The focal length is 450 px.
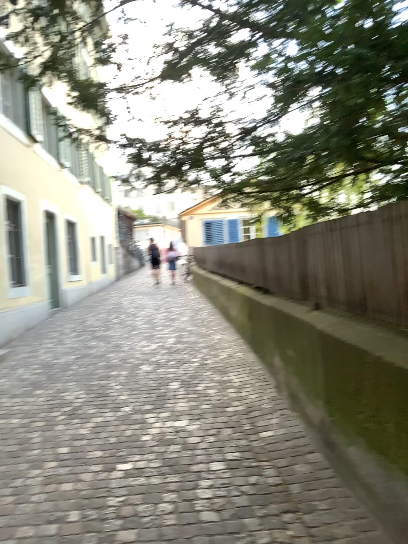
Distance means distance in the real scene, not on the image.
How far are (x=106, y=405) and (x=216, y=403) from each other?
0.96m

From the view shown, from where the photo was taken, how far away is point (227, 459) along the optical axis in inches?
117

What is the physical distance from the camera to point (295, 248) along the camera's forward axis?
3850mm

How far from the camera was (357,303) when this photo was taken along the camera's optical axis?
8.82 ft

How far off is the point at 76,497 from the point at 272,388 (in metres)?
2.14

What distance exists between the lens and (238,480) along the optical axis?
2.70 metres

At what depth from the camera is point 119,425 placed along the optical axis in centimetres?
354

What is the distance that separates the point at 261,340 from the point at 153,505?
2719mm

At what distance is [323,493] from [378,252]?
1.36 metres

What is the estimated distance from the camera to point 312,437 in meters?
3.14

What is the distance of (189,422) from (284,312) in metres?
1.18

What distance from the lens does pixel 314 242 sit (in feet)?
10.9

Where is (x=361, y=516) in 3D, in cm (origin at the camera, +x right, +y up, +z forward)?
(79, -124, 230)

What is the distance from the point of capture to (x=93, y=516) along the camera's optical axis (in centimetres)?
239

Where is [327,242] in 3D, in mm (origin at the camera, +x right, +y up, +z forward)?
(824, 190, 3059)

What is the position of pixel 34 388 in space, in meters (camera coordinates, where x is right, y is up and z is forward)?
(-1.68, -1.16, 4.46)

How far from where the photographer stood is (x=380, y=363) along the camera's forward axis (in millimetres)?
2137

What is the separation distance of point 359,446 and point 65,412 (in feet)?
8.05
